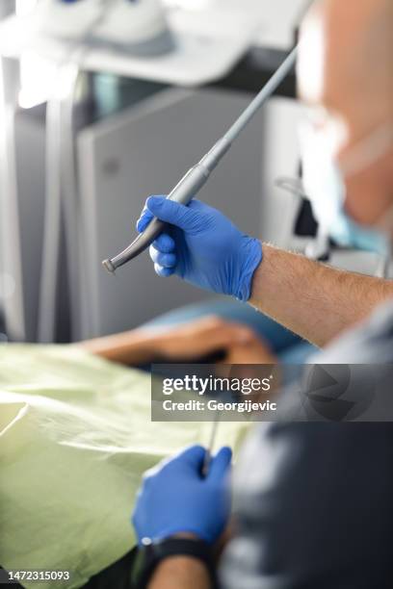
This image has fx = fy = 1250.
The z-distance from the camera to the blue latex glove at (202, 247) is 1.19m.
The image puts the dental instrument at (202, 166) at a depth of 1.12m.
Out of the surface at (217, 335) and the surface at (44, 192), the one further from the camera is the surface at (44, 192).
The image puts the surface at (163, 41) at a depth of 1.69m.
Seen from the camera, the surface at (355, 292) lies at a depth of 1.21m.
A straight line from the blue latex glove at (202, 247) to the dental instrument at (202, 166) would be 0.10m long.
